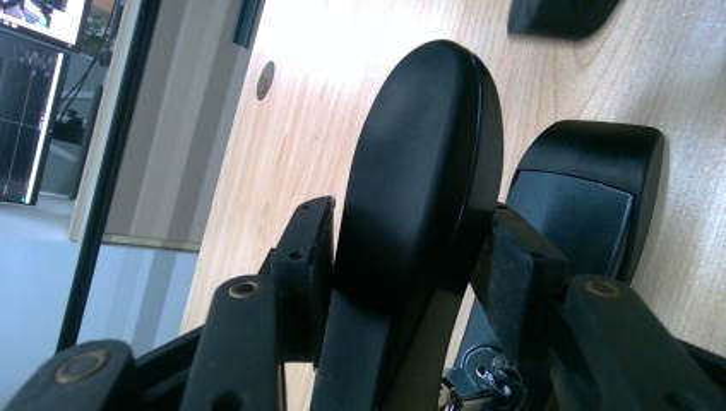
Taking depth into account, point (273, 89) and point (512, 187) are 33.8 cm apart.
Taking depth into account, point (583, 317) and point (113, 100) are 122.2 cm apart.
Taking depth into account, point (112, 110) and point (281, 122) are 84.7 cm apart.
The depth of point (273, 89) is 42.3 cm.
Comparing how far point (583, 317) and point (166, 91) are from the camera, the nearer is point (583, 317).
